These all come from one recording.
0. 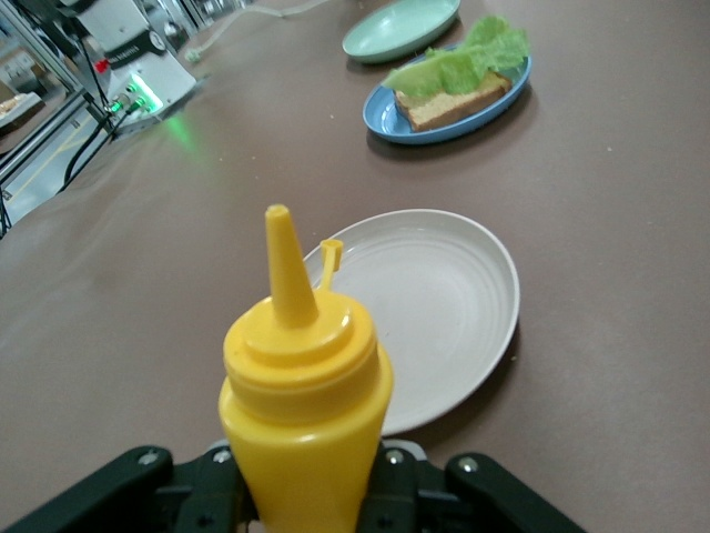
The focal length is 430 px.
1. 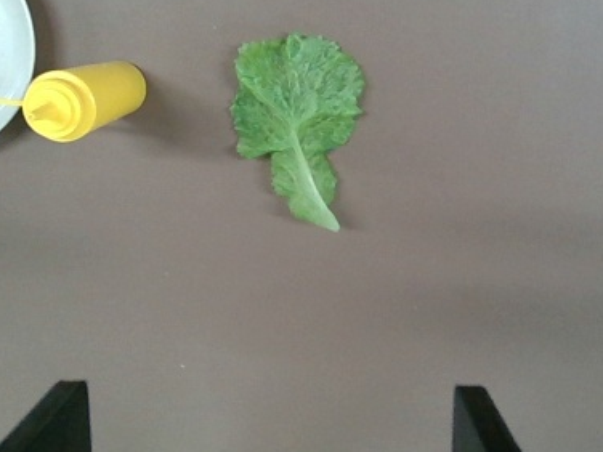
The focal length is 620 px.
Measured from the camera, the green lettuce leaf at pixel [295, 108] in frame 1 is 0.524 meters away.
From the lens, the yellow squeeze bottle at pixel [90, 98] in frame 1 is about 0.413 meters away.
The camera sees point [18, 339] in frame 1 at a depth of 0.620 meters.
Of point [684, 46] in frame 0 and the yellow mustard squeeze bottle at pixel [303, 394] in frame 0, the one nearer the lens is the yellow mustard squeeze bottle at pixel [303, 394] in frame 0.
